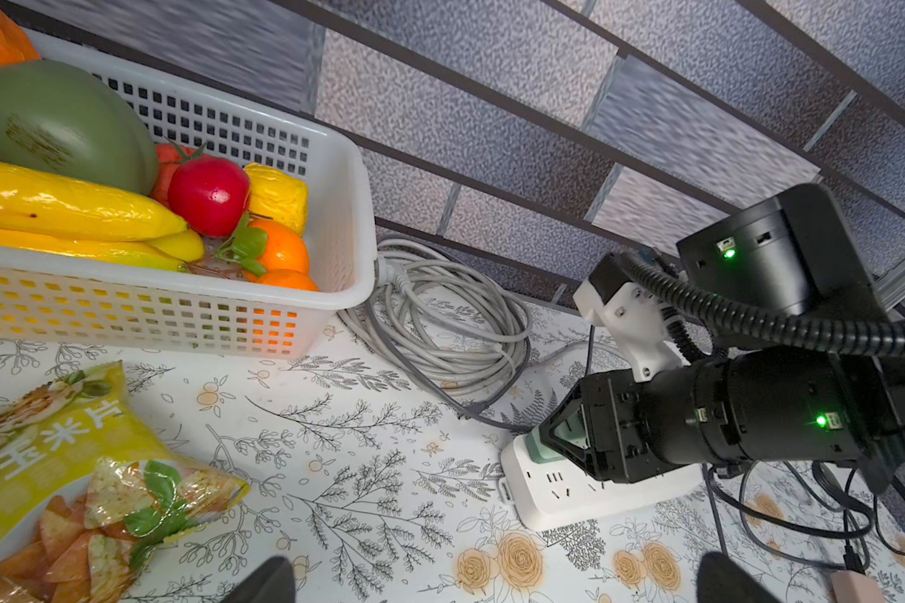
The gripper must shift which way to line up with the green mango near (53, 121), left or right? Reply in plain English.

Pretty sure it's left.

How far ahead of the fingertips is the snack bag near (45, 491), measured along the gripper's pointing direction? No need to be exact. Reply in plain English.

About 9 cm.

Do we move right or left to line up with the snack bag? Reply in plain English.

From what I can see, left.

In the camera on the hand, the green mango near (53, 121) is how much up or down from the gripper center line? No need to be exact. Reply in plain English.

It's 8 cm up.

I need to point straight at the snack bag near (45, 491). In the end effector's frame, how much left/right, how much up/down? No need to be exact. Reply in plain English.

The gripper should go 22 cm left and 7 cm down.

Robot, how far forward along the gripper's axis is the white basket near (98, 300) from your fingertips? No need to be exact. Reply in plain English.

About 18 cm.

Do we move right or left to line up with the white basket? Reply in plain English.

Left.

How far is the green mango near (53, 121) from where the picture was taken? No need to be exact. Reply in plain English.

Approximately 27 cm.

